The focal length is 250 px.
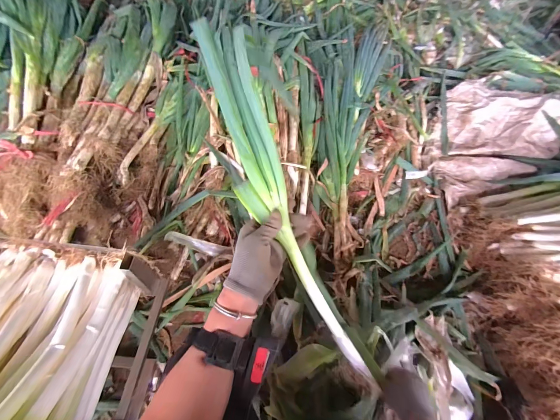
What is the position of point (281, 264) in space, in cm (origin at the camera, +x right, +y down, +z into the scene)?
(0.2, 8.0, 37.0)

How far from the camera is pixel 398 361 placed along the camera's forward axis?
1.828 feet

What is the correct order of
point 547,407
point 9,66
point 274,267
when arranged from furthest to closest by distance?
point 9,66 > point 547,407 > point 274,267

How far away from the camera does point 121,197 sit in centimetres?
81.3

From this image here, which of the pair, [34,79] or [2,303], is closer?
[2,303]

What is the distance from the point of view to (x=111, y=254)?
20.44 inches

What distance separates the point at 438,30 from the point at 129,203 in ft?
5.396

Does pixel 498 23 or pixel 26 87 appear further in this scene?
pixel 498 23

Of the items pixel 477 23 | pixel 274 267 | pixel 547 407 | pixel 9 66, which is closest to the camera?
pixel 274 267

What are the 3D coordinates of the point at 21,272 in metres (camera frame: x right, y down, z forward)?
(-0.502, 0.122, 0.490)

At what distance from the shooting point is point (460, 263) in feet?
2.726

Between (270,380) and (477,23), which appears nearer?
(270,380)

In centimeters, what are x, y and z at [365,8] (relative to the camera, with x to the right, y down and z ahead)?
(44.0, -103.9, 130.1)

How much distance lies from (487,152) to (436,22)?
76.5 centimetres

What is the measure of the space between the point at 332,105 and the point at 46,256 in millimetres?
961

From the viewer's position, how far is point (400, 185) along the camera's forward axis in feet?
3.212

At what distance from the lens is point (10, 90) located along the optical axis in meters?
0.748

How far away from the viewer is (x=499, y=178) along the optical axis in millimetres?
1002

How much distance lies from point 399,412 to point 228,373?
0.305 meters

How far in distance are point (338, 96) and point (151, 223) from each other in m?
0.855

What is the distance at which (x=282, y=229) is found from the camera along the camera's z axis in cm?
37.5

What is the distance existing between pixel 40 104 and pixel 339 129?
0.993 m

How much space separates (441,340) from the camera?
64.8cm
